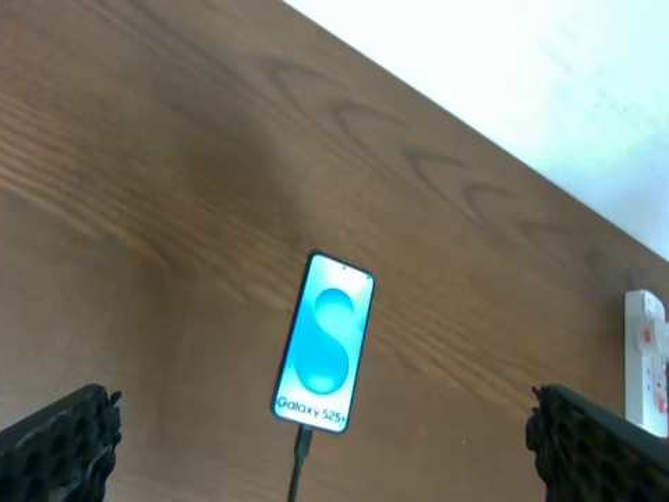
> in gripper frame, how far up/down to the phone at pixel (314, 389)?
21.6cm down
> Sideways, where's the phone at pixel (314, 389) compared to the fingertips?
0.5cm to the left
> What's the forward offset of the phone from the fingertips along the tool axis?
23.8cm
